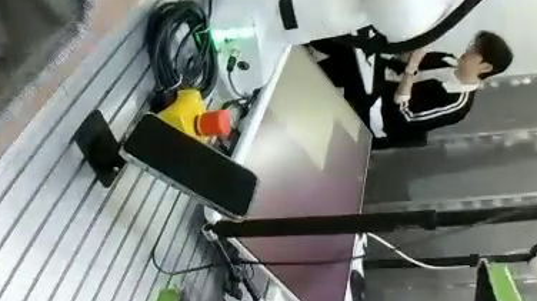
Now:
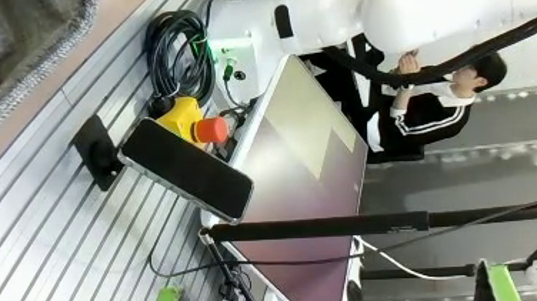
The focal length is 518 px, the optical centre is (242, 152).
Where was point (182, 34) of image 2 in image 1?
[184, 25]
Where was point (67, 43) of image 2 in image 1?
[66, 50]
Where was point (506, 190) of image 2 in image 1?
[509, 177]
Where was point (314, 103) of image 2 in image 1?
[318, 93]
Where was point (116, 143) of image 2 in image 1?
[118, 139]
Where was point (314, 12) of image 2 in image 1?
[319, 1]
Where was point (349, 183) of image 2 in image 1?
[353, 173]
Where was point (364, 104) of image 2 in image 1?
[368, 91]
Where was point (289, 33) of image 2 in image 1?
[293, 24]
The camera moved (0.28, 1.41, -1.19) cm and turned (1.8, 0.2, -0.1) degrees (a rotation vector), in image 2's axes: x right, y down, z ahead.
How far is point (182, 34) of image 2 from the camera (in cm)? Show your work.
Same point in image 1: (184, 25)
Lens distortion: small
Corrected for the turn = (184, 25) rotated by (-1.8, -0.2, 0.1) degrees = (183, 42)
Shift in y = 42 − 34 = 8 px, too small to triangulate
Estimated depth ≈ 81.1 cm
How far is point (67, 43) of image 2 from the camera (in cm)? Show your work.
Same point in image 1: (66, 50)
Lens distortion: too large to triangulate
Estimated depth ≈ 27.1 cm
